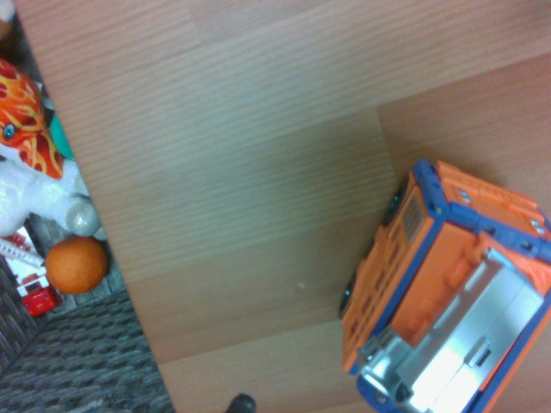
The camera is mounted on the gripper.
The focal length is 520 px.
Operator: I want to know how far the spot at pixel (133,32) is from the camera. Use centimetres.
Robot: About 18.9 cm from the camera.
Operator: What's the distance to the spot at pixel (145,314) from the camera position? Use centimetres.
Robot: The depth is 21.7 cm.
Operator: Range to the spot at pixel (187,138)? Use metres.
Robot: Looks like 0.196 m.
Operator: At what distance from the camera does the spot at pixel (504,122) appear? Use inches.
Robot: 7.2 in, roughly.
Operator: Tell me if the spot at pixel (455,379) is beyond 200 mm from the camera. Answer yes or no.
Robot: no
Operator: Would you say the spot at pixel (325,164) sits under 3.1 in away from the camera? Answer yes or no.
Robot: no
